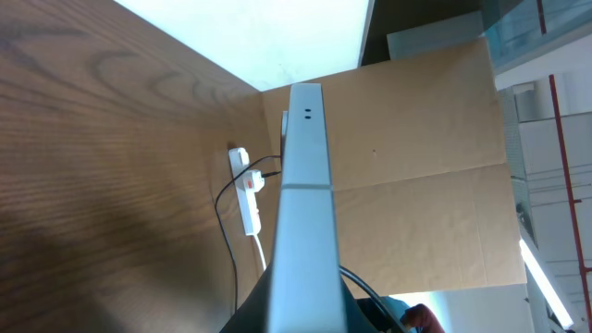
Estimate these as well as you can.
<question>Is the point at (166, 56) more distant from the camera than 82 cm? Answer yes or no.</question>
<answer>no</answer>
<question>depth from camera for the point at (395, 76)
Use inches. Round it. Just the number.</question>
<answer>40</answer>
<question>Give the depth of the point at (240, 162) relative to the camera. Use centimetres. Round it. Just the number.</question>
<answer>69</answer>
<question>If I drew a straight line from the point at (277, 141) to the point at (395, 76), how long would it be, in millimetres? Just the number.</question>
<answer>473</answer>
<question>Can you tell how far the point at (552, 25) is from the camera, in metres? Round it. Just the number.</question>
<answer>2.46</answer>
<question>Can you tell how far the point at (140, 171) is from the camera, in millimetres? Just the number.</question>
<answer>387</answer>
